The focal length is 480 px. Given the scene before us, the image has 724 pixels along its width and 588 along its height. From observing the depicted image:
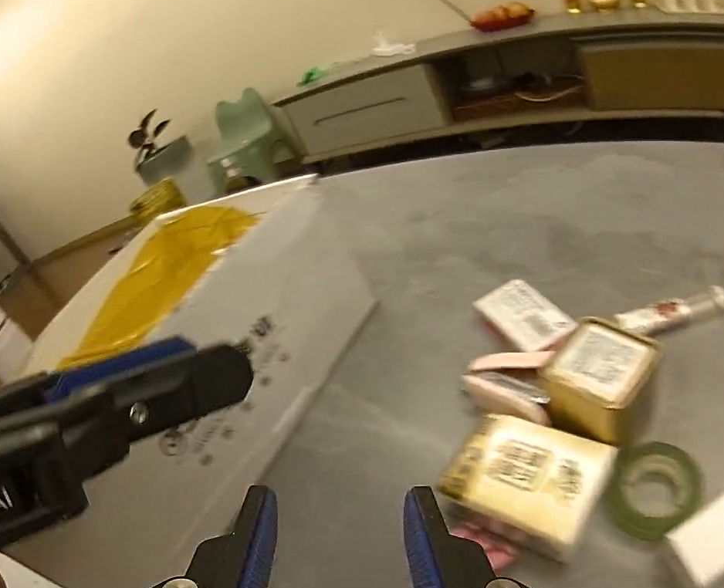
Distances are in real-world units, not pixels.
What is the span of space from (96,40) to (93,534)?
2891 millimetres

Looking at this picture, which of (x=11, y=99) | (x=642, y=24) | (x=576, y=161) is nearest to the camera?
(x=576, y=161)

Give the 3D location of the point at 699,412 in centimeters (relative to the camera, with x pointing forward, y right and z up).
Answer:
(20.5, 18.4, -5.4)

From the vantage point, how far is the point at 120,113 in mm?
2502

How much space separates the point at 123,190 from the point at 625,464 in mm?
3451

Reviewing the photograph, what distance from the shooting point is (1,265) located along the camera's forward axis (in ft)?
14.616

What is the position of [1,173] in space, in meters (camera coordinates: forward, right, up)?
(3.526, -3.392, 1.344)

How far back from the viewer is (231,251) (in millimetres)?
272

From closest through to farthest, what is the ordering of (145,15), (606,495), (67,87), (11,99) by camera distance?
(606,495) → (145,15) → (67,87) → (11,99)

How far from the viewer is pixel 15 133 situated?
3.013 m

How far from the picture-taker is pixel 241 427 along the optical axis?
276 millimetres

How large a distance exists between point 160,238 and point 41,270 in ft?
15.516

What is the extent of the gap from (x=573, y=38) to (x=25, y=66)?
3.314 meters

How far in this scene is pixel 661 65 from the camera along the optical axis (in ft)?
3.412

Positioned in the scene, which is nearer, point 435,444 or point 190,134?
point 435,444

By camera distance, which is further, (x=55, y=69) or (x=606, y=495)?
(x=55, y=69)

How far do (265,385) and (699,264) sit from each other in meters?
0.320

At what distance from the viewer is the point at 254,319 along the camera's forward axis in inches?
11.23

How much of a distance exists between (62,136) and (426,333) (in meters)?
3.538

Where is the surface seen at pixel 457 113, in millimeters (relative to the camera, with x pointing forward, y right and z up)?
(1542, 328, 628)

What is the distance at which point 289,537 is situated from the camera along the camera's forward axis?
247 mm

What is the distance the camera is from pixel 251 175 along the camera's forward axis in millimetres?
2023

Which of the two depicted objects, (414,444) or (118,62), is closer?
(414,444)
